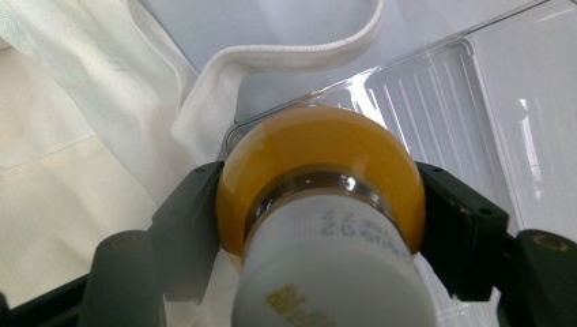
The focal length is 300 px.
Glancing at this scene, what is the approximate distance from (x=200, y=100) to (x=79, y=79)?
0.244ft

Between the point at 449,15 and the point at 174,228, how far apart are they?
20.7 cm

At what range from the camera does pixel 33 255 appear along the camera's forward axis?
0.686 ft

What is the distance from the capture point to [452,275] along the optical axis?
0.256 feet

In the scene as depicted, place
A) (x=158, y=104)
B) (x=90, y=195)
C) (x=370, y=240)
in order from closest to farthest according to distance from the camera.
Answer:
1. (x=370, y=240)
2. (x=158, y=104)
3. (x=90, y=195)

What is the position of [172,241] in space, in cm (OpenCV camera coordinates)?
(-2.8, 1.9, 7.1)

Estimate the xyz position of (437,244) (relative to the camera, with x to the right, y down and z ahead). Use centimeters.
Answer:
(4.3, 2.3, 8.5)

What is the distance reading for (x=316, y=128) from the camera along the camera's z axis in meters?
0.08

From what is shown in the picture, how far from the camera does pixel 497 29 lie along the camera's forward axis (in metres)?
0.19

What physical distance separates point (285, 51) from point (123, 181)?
161mm

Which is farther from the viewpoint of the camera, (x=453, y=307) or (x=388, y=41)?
(x=453, y=307)

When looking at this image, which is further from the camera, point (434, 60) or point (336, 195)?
point (434, 60)

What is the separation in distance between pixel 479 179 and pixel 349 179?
7.11 inches

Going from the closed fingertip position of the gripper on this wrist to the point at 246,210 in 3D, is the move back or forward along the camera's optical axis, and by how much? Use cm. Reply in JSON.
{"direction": "back", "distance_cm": 3.3}

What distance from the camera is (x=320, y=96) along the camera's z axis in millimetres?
201

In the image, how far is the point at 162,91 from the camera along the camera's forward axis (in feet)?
0.49

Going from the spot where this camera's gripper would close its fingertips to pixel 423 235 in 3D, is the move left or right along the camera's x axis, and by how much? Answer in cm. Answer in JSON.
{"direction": "right", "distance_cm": 3.2}

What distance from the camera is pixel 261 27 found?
197mm

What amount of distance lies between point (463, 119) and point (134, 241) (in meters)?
0.21

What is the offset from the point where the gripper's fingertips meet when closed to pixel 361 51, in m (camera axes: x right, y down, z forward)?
(0.030, -0.066, 0.045)

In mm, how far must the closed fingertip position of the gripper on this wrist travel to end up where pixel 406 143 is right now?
120

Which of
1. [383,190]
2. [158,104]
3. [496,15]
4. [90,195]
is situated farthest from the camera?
[90,195]

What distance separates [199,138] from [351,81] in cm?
11.5

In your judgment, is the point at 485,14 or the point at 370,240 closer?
the point at 370,240

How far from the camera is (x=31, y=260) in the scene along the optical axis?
206 mm

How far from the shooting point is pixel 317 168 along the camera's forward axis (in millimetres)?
75

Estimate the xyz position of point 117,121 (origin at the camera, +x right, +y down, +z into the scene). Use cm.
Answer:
(-8.7, -2.1, 15.1)
